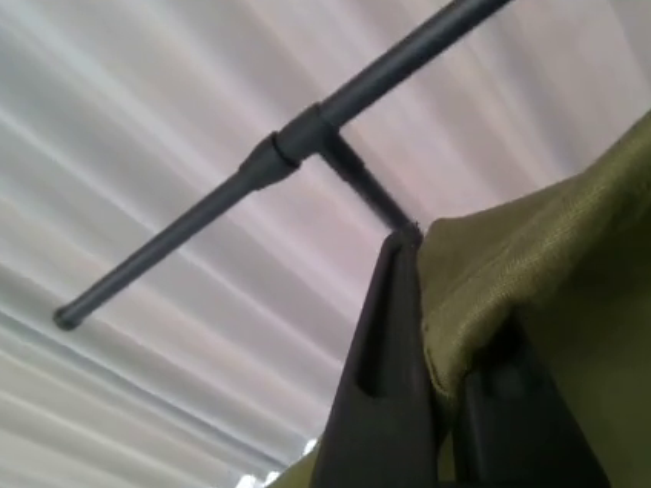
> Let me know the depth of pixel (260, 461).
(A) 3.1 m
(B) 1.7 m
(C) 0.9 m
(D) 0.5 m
B
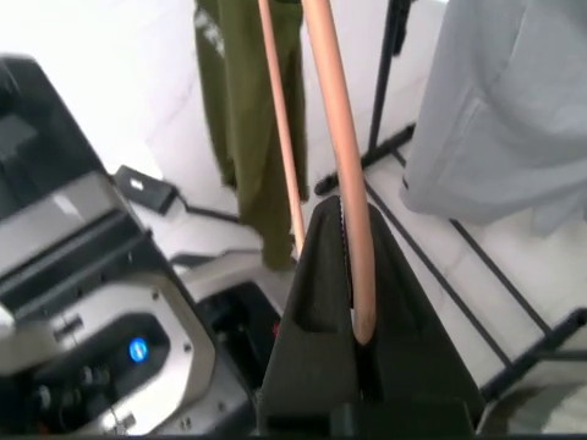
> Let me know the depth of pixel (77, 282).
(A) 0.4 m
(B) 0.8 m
A
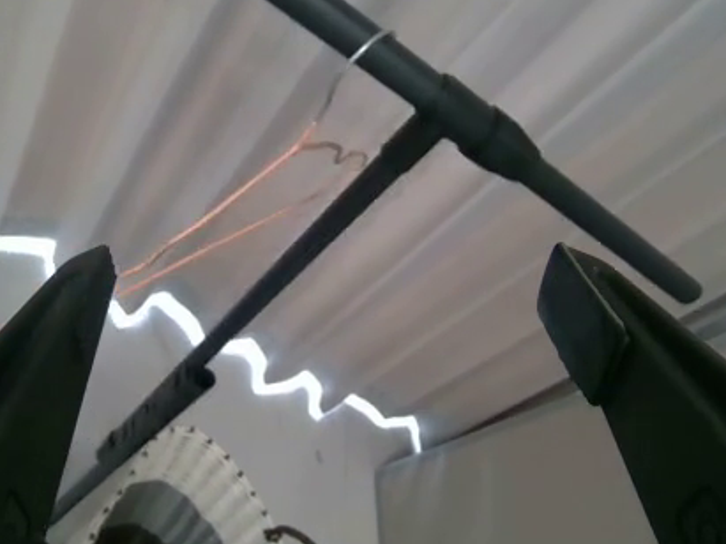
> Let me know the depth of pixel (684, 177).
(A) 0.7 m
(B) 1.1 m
B
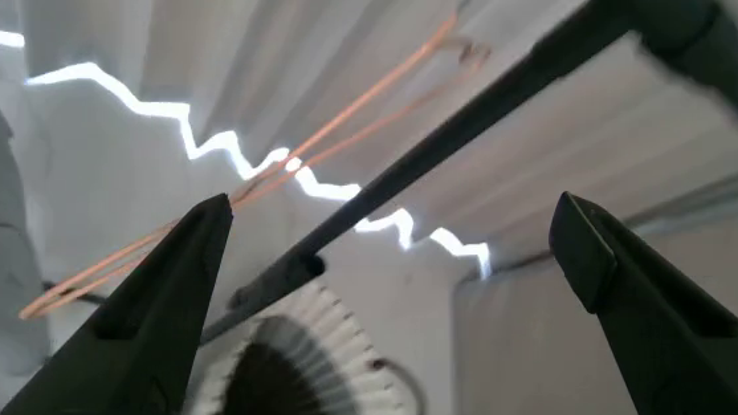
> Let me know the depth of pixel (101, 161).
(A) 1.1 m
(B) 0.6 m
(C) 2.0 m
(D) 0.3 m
A
